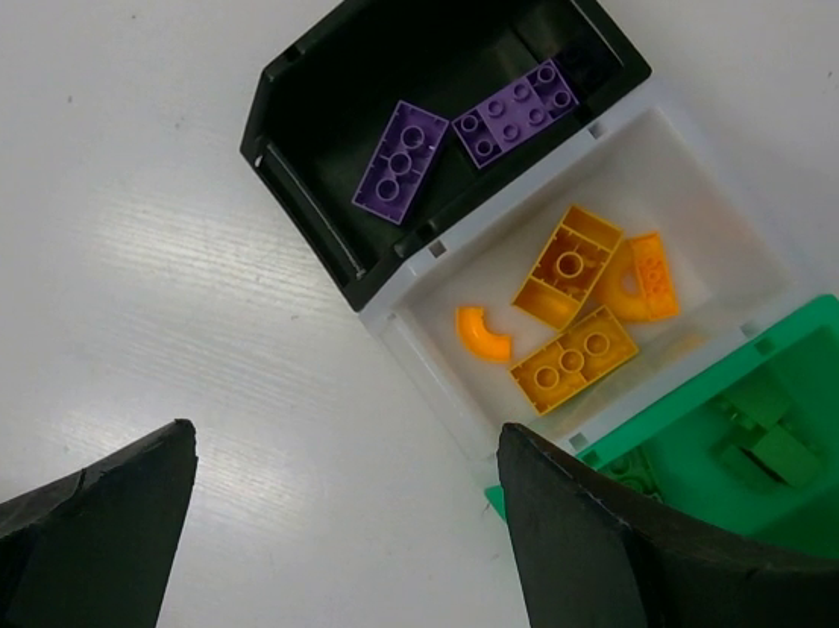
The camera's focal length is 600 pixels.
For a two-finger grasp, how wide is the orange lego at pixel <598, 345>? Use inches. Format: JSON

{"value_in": 1.2}

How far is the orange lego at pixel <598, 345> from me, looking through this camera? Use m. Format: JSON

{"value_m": 0.324}

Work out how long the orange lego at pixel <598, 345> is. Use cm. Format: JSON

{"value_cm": 6.2}

